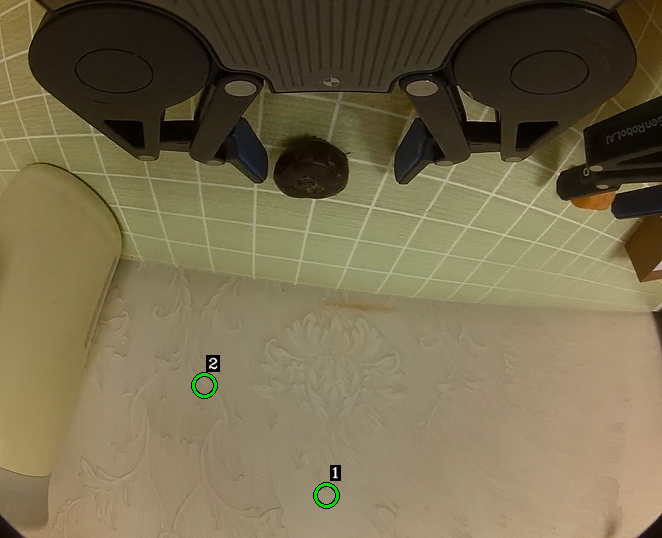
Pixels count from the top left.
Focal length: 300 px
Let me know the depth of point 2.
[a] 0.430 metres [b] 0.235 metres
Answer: [b] 0.235 metres
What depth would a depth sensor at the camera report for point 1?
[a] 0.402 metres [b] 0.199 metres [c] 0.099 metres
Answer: [b] 0.199 metres
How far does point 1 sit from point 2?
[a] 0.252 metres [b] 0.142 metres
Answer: [b] 0.142 metres
